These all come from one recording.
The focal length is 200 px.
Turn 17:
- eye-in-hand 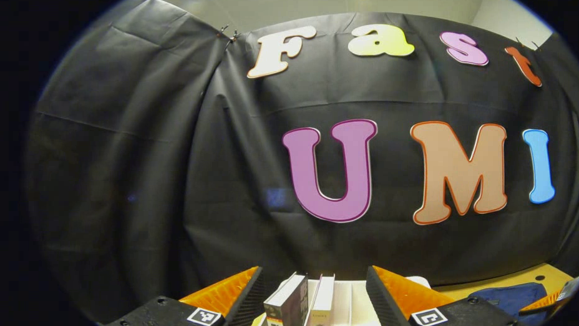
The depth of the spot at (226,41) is 101.7cm.
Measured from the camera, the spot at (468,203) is 40.8cm away.
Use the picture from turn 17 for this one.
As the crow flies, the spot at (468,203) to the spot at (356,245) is 40.3cm.
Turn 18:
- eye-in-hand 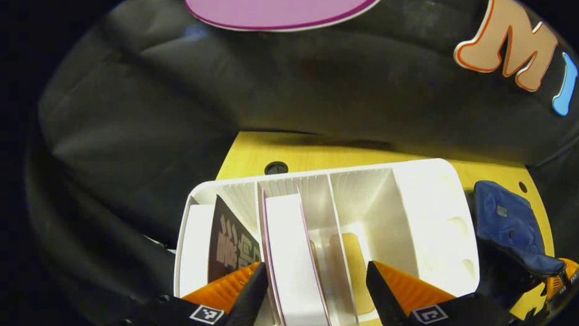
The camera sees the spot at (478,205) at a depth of 24.7cm.
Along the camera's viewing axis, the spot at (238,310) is 7.2cm out.
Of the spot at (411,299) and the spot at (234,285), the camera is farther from the spot at (234,285).
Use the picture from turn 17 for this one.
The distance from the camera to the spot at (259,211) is 74.2cm.
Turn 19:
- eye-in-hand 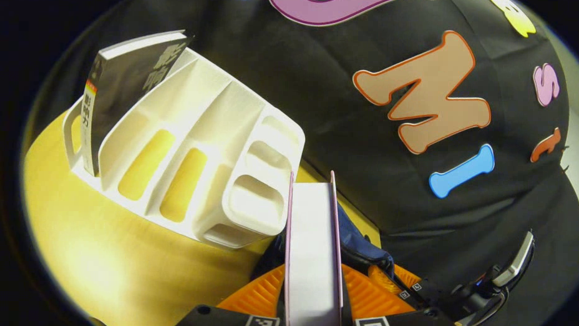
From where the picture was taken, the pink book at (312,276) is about 9.3cm away.
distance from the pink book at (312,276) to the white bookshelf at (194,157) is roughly 36.6cm
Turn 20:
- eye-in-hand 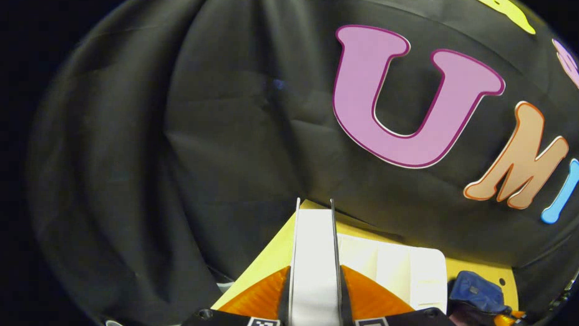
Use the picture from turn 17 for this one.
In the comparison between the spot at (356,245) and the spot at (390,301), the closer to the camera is the spot at (390,301).
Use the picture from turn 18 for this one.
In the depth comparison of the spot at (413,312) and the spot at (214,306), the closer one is the spot at (413,312).
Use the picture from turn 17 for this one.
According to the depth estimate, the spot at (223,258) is 65.5cm from the camera.
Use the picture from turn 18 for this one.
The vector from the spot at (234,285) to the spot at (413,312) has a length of 10.2cm.
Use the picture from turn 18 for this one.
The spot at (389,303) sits 7.1cm from the camera.
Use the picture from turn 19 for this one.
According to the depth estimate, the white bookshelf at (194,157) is 38.1cm from the camera.
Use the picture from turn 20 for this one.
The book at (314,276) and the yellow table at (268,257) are 43.2cm apart.
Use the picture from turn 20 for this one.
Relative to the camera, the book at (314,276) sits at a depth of 11.0cm.
